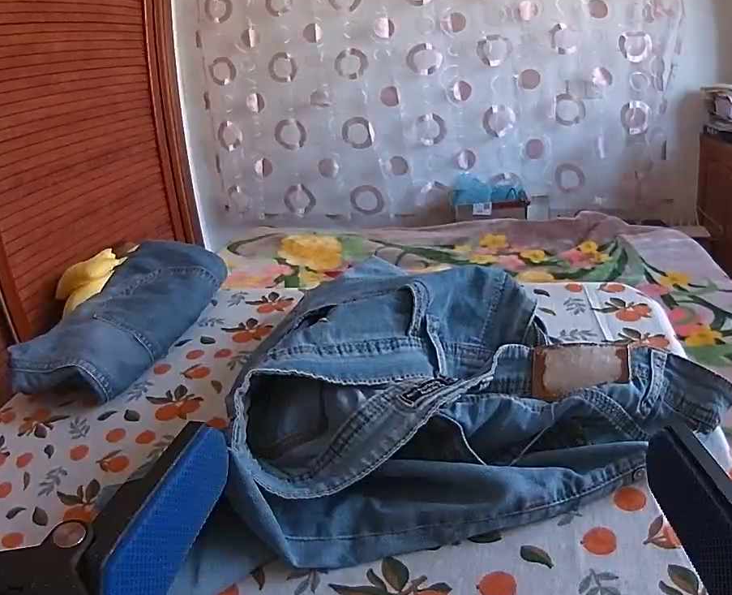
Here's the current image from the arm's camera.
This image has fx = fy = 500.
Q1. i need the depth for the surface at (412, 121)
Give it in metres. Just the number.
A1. 2.09

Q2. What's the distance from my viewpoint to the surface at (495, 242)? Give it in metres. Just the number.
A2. 1.32

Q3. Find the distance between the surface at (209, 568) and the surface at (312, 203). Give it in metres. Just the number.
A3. 2.19

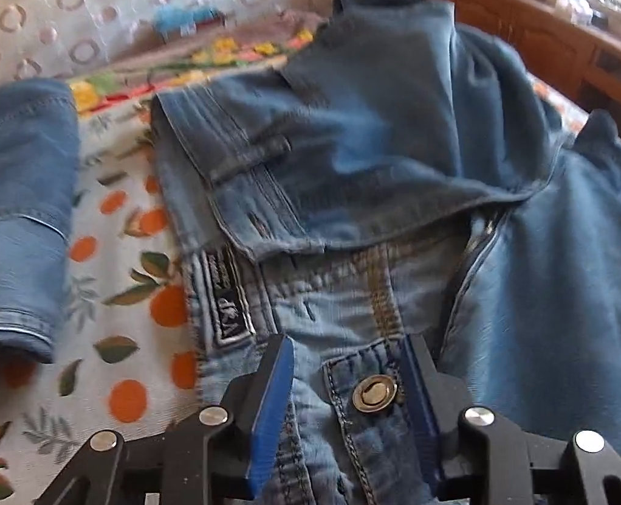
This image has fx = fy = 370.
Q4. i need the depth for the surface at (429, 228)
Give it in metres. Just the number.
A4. 0.18

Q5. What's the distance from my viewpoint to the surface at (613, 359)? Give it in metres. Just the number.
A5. 0.12

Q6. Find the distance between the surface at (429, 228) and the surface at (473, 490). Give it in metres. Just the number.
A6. 0.14

